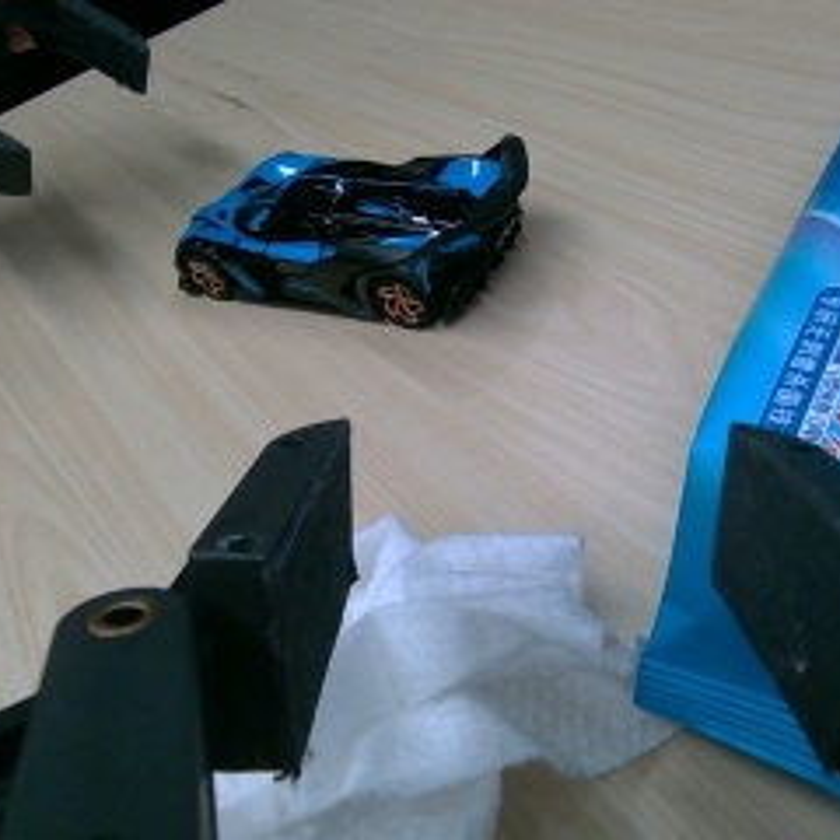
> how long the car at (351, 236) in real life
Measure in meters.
0.129 metres.
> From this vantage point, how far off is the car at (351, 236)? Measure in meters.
Around 0.260 metres.
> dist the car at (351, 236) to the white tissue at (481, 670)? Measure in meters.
Roughly 0.160 metres.
